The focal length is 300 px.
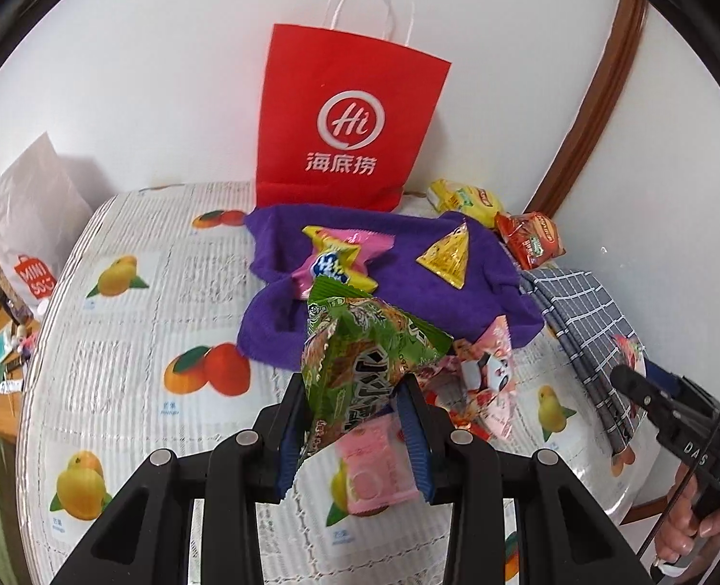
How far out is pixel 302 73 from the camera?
10.25 inches

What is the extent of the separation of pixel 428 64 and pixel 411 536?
486 millimetres

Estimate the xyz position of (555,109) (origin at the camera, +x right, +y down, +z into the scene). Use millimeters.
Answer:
(446, -422, 463)

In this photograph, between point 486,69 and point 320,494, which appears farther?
point 486,69

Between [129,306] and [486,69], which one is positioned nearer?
[129,306]

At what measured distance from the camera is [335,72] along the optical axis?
26.8cm

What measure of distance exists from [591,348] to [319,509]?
40.9 centimetres

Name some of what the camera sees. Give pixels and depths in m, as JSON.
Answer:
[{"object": "green snack packet", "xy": [358, 357], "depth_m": 0.091}, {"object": "fruit-print tablecloth", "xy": [117, 357], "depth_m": 0.204}, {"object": "purple towel", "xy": [396, 280], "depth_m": 0.362}, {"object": "red paper bag", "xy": [348, 116], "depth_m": 0.318}, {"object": "yellow triangular packet", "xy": [447, 257], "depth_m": 0.383}]

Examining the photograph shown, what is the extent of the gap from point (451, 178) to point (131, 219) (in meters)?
0.600

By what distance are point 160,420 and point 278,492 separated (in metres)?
0.196

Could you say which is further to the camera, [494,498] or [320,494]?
[320,494]

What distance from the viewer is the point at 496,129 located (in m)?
0.497

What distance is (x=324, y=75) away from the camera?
0.879ft

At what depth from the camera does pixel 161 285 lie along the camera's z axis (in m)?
0.274

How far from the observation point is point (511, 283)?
36.6cm

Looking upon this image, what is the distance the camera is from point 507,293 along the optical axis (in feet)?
1.201

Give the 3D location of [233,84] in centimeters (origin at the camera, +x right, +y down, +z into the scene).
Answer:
(-18.2, -30.8, 32.5)

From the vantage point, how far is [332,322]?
0.281ft
